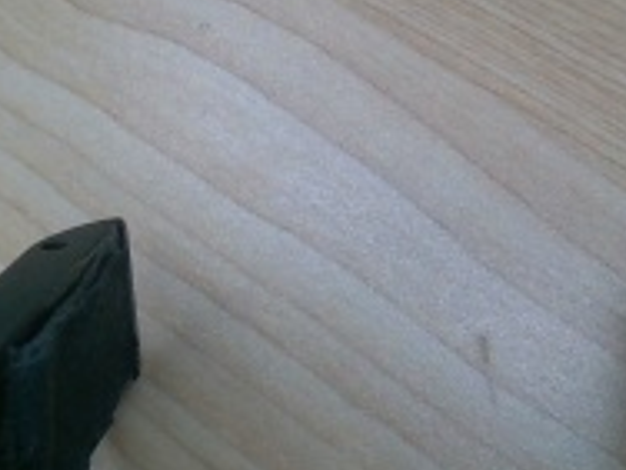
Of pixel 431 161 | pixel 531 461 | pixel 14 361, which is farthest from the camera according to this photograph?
pixel 431 161

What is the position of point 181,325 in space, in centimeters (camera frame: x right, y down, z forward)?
(-1.9, 1.3, 10.8)

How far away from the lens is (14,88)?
12.9cm

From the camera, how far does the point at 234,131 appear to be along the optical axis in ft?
0.40

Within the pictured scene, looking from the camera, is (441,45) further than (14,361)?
Yes

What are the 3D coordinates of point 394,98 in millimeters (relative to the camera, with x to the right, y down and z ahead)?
(14, -24, 125)

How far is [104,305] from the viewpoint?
0.262ft

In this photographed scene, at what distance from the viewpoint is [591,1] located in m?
0.13

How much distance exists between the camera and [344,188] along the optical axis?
0.12m

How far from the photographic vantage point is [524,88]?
4.91 inches

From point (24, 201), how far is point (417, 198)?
2.48 inches

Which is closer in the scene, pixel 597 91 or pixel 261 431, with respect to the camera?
pixel 261 431

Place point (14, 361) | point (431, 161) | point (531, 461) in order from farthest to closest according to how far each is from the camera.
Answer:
point (431, 161), point (531, 461), point (14, 361)

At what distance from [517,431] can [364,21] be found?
7.7cm

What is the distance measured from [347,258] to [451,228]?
17mm

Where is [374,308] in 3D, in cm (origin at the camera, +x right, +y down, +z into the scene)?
(0.9, 1.1, 10.8)

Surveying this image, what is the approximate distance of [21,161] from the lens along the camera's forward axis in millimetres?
122

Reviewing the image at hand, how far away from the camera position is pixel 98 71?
0.426ft

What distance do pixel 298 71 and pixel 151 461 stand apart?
0.225 ft

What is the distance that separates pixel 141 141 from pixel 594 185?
75 mm

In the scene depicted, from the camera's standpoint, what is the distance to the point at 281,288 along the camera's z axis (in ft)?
0.36
